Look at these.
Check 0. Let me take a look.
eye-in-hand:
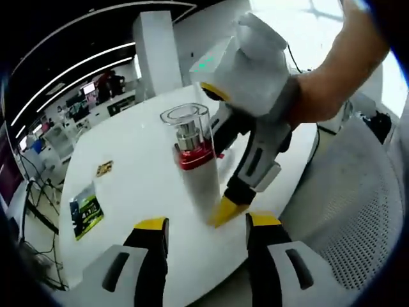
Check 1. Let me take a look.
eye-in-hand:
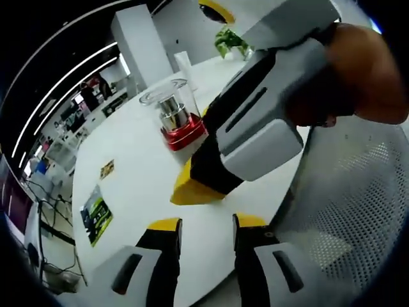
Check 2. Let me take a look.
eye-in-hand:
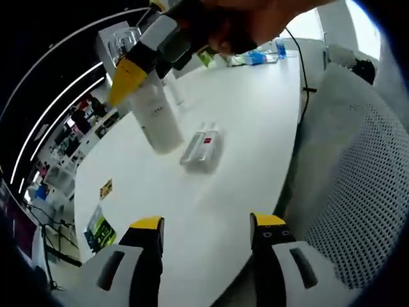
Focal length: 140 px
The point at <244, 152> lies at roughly 250 mm from the camera.
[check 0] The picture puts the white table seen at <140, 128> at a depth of 526 mm.
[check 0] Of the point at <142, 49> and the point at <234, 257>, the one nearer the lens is the point at <234, 257>.
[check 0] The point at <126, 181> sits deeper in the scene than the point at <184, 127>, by 180 mm.
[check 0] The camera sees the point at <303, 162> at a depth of 256 mm.
